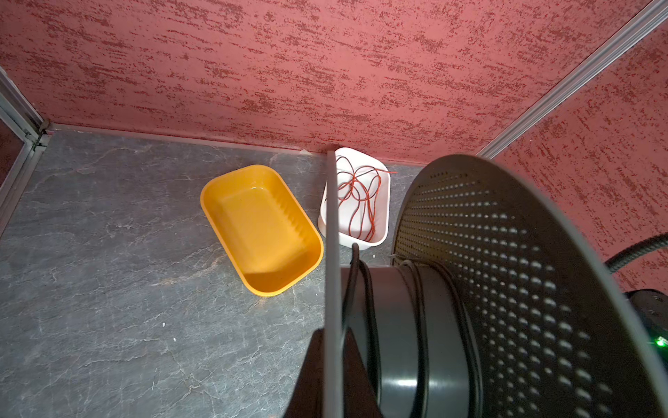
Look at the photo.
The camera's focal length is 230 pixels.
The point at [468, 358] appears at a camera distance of 99 mm.
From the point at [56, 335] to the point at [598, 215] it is 1092 mm.
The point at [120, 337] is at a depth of 359 mm.
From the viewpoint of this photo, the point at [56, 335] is 338 mm away.
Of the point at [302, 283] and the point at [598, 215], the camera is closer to the point at [302, 283].
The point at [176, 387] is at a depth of 354 mm.
